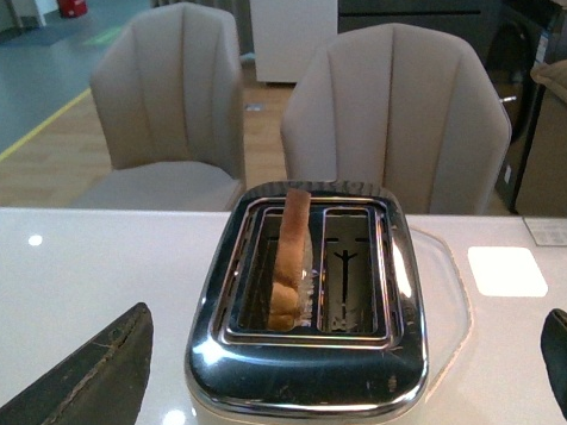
**camera to the bread @ column 290, row 256 distance pls
Report lengths in meters. Digits only.**
0.326

**Say which is more distant from the camera: point column 344, row 69 or the toaster @ column 307, row 367.**
point column 344, row 69

**For my depth test, please say which of point column 269, row 326 and point column 220, row 38 is the farther object.**
point column 220, row 38

**Distance from the toaster @ column 307, row 367 to the bread @ column 290, row 256, in meters? Digits only.**
0.078

**Point column 405, row 308 vs point column 553, row 36: is the first one farther from the camera?**
nope

**Under 0.68 metres from the camera, point column 307, row 270?**
yep

**What's the length of the vector from point column 269, row 326 to point column 405, row 308, in meters? Digits only.**
0.093

**What's the distance to point column 483, row 191 from the camera position, in meters? Digits only.**
1.043

